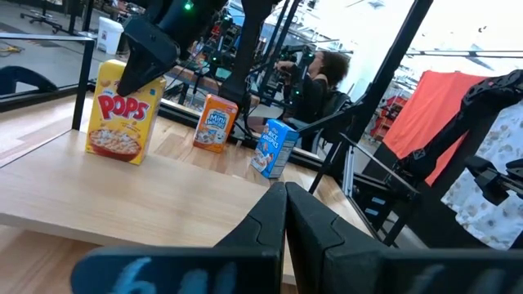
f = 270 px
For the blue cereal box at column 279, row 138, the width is 8.1 centimetres.
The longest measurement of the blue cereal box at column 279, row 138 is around 12.9 centimetres.
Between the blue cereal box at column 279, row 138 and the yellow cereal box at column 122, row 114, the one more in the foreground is the yellow cereal box.
